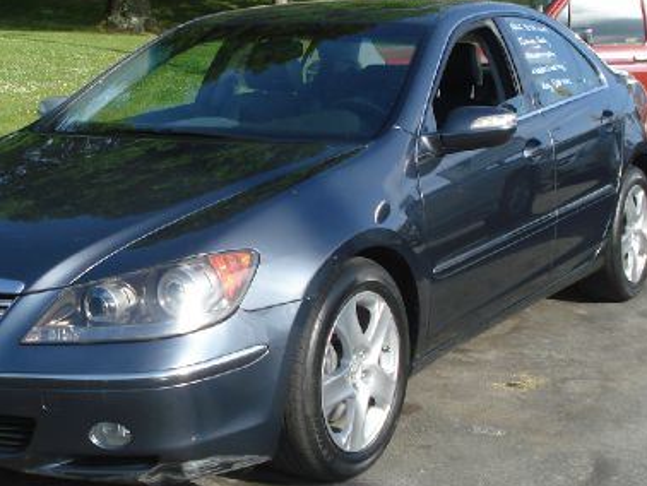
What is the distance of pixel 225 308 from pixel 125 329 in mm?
309

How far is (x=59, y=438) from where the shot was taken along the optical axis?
373cm

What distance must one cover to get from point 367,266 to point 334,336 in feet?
0.90

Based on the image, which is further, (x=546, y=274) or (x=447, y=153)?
(x=546, y=274)

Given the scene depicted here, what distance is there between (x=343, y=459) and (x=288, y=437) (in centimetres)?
28

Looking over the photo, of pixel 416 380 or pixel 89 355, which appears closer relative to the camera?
pixel 89 355

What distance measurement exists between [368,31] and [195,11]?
31.8 meters

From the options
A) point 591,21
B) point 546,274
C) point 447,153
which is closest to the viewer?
point 447,153

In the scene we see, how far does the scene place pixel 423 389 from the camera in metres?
5.37

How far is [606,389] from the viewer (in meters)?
5.43

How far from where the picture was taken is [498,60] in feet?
19.1

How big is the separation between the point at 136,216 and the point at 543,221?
88.7 inches

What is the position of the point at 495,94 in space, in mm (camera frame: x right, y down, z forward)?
(777, -671, 5715)

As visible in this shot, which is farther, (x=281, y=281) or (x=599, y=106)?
(x=599, y=106)

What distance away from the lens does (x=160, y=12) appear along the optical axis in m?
35.1

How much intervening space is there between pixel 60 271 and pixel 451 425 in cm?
185

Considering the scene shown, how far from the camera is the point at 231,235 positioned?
3.93m

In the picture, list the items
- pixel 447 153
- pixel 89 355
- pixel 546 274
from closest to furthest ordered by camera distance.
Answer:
1. pixel 89 355
2. pixel 447 153
3. pixel 546 274

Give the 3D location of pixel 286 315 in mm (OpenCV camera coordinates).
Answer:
(-115, 226, 3921)

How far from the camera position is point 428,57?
5.19 metres

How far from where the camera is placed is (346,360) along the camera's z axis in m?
4.31

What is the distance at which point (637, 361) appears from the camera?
5.85 meters

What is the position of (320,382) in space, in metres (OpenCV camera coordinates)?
(-0.01, 0.45, 4.09)
